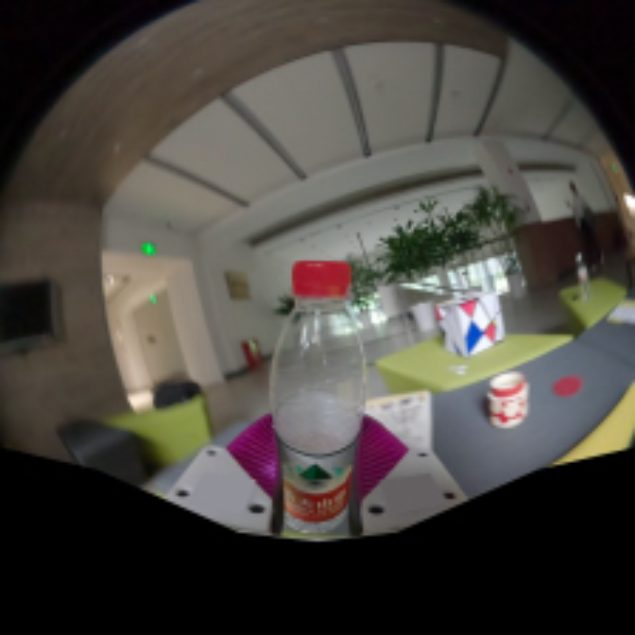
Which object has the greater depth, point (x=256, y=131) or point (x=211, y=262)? Point (x=211, y=262)
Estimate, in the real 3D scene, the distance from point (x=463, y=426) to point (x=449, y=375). Approximately 1.0 ft
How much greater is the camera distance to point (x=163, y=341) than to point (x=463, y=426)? Approximately 16.6 ft
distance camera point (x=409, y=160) Approximately 12.4 ft
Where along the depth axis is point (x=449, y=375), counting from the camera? Approximately 2.4 ft
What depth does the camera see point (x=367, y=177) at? Approximately 13.9 ft
